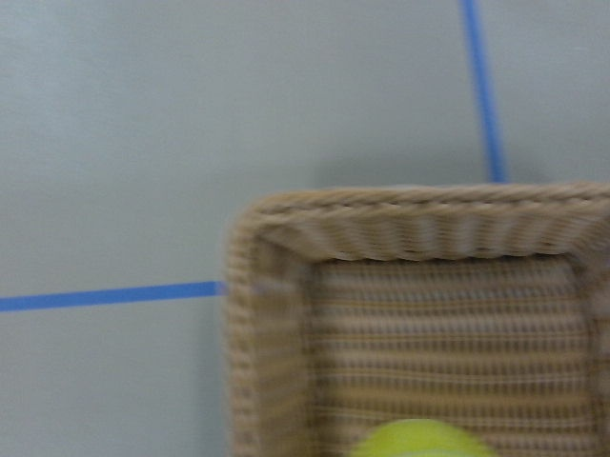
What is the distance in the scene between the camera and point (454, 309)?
0.28 m

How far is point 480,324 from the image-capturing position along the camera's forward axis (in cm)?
27.2

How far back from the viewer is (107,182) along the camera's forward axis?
0.32 meters

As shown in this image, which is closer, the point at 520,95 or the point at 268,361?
the point at 268,361

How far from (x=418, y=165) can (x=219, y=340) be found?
0.18 meters

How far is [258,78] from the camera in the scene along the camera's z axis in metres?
0.32

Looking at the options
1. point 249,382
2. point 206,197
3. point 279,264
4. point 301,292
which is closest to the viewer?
point 249,382

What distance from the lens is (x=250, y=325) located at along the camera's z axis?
0.784ft

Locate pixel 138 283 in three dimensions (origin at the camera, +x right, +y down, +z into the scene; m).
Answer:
(-0.117, 0.037, 0.310)

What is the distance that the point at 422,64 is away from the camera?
302 millimetres

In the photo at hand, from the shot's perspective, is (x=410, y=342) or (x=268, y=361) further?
(x=410, y=342)

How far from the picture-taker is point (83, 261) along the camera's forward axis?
318 millimetres

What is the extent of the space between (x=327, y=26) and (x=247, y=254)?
17.9 cm

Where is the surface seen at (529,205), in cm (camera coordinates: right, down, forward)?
(11.2, -1.3, 22.1)

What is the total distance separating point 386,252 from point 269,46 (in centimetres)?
17.0

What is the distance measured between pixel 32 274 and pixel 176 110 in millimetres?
159

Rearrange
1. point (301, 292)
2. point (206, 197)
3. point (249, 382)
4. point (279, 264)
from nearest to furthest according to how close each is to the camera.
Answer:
point (249, 382)
point (279, 264)
point (301, 292)
point (206, 197)

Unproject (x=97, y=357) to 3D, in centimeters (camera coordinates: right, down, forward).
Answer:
(-14.6, 8.9, 31.0)

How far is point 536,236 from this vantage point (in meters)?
0.25

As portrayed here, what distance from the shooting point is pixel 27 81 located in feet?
1.11

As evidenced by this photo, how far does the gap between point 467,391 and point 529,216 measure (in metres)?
0.11

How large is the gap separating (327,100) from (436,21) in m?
0.09
